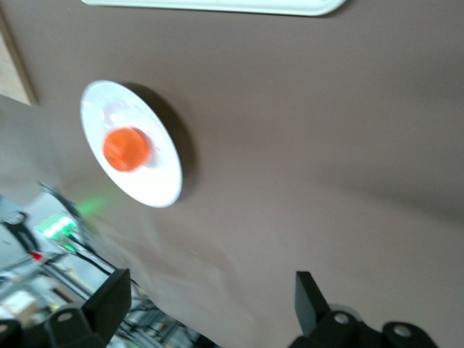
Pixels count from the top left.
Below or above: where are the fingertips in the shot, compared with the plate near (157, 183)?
In the shot, the fingertips are below the plate near (157, 183).

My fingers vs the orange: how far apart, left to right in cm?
It's 15.2 cm left.

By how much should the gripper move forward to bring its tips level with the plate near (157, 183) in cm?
It's 32.9 cm.

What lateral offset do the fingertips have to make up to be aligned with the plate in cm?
Something like 11.9 cm left.

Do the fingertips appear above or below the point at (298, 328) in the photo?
The fingertips appear above the point at (298, 328) in the photo.

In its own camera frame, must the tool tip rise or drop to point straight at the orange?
Up, in its own frame.

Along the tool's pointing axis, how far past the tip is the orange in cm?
Still 27.7 cm.

